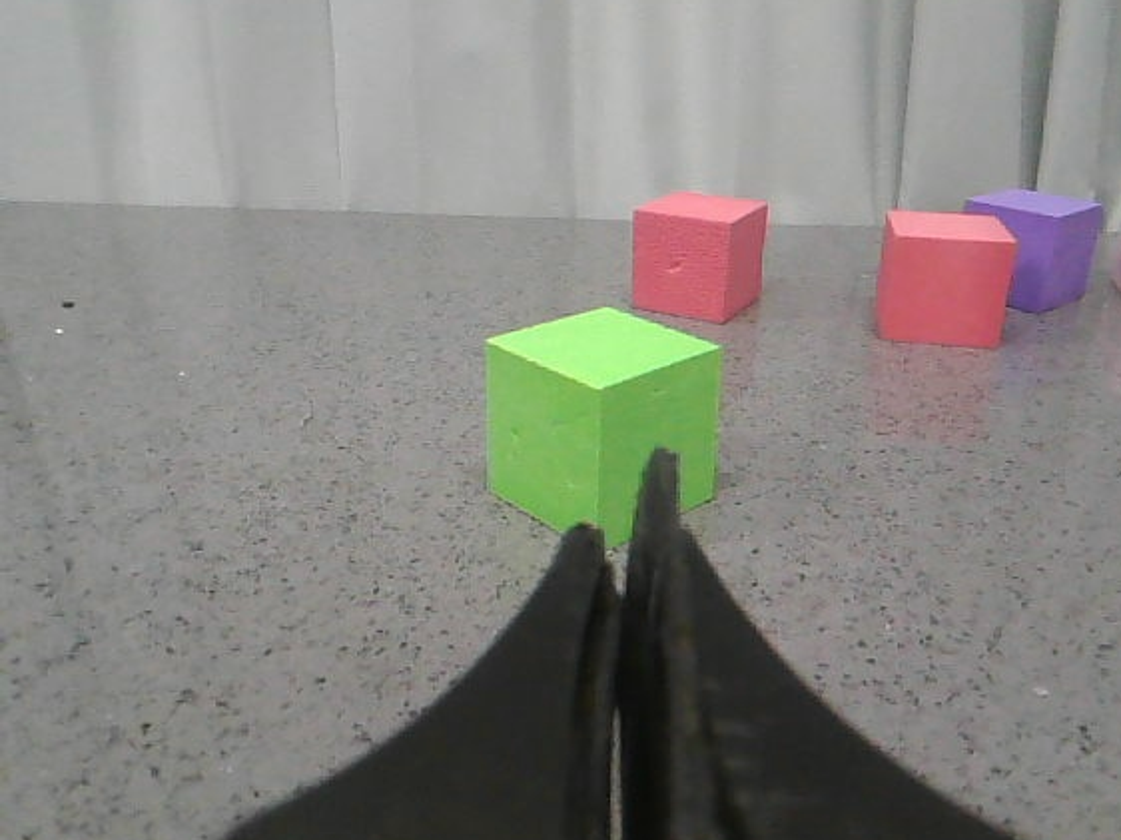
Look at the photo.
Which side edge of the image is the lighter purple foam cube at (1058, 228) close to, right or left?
right
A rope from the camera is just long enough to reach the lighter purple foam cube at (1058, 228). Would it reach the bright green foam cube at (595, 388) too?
yes
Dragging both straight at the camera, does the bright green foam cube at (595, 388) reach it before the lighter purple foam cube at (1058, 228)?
yes
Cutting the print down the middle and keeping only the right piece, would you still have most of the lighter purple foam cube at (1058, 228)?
yes
